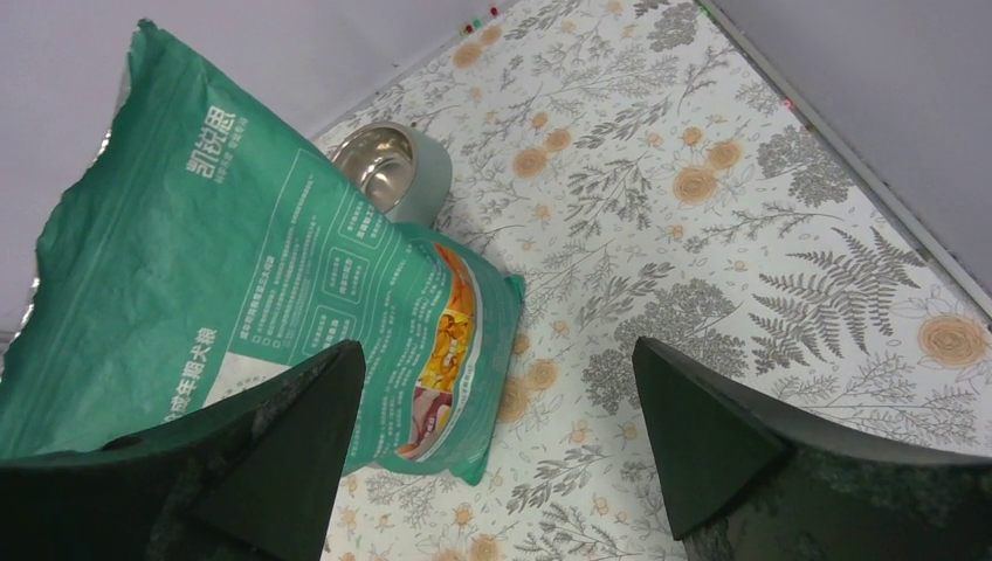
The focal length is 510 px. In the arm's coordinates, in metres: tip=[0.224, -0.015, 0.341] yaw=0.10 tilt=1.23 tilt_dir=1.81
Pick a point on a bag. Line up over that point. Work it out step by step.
Bag: pixel (225, 262)
Where the gripper would land: (645, 422)
Error right in the picture ≈ -0.173 m
Error up in the picture ≈ 0.068 m
Picture right, in the arm's axes = (cos(yaw), sin(yaw)) = (cos(0.10), sin(0.10)) = (0.995, 0.100)
Picture up, in the arm's axes = (-sin(yaw), cos(yaw)) = (-0.100, 0.995)
Move = error right · picture right + error up · picture up = -0.173 · (0.995, 0.100) + 0.068 · (-0.100, 0.995) = (-0.179, 0.050) m
New position = tip + move = (0.224, -0.015) + (-0.179, 0.050) = (0.045, 0.035) m
Distance to move = √((-0.179)² + 0.050²) = 0.186 m
Lined up to begin with (within 0.02 m)? 0.186 ≥ 0.02, so no
